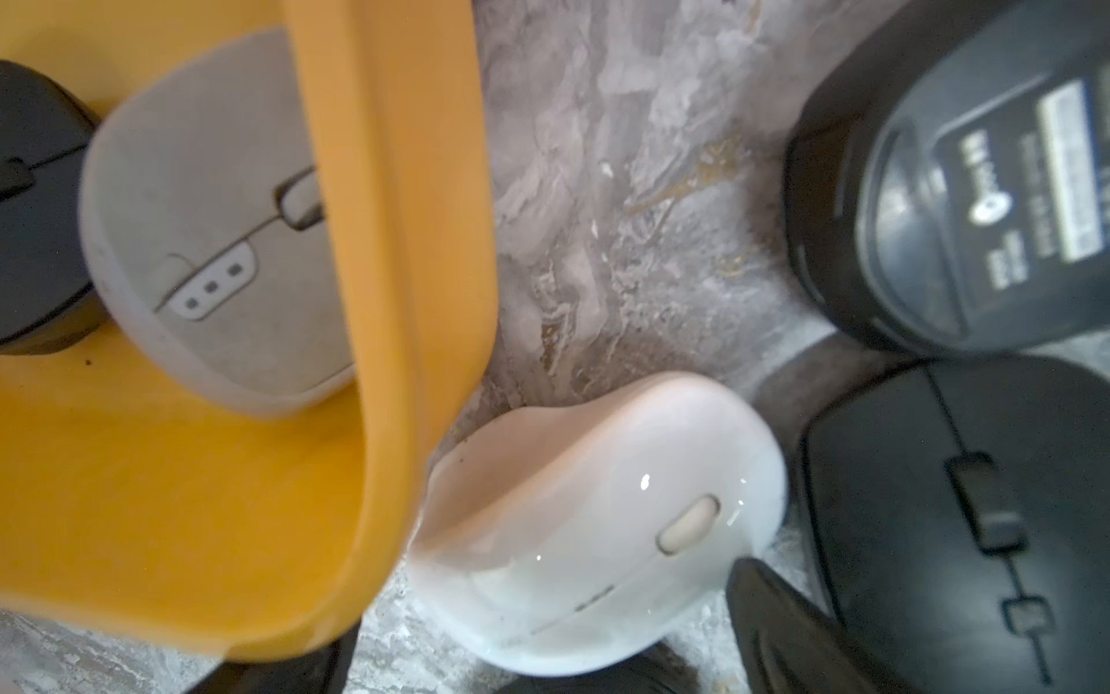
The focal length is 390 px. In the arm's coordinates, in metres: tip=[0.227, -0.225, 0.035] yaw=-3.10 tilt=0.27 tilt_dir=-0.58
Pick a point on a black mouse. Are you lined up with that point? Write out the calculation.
Black mouse: pixel (954, 475)
Spot straight below the gripper: (545, 575)
Offset right in the picture ~ 0.078 m
Offset up in the picture ~ 0.034 m
Picture right, in the arm's axes = (cos(yaw), sin(yaw)) = (cos(-3.10), sin(-3.10)) = (-0.999, -0.042)
Picture up, in the arm's axes = (-sin(yaw), cos(yaw)) = (0.042, -0.999)
Move = offset right * picture right + offset up * picture up = 0.078 * (-0.999, -0.042) + 0.034 * (0.042, -0.999) = (-0.076, -0.037) m
Goal = tip + move = (0.227, -0.225) + (-0.076, -0.037) = (0.151, -0.262) m
Distance to move = sqrt((-0.076)**2 + (-0.037)**2) = 0.085 m
Lined up (within 0.02 m)? 0.085 >= 0.02, so no
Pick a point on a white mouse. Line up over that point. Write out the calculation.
White mouse: pixel (595, 509)
Spot straight below the gripper: (545, 575)
Offset right in the picture ~ 0.011 m
Offset up in the picture ~ 0.018 m
Picture right, in the arm's axes = (cos(yaw), sin(yaw)) = (cos(-3.10), sin(-3.10)) = (-0.999, -0.042)
Picture up, in the arm's axes = (-sin(yaw), cos(yaw)) = (0.042, -0.999)
Move = offset right * picture right + offset up * picture up = 0.011 * (-0.999, -0.042) + 0.018 * (0.042, -0.999) = (-0.010, -0.018) m
Goal = tip + move = (0.227, -0.225) + (-0.010, -0.018) = (0.217, -0.243) m
Distance to move = sqrt((-0.010)**2 + (-0.018)**2) = 0.021 m
Lined up to begin with (within 0.02 m)? 0.021 >= 0.02, so no
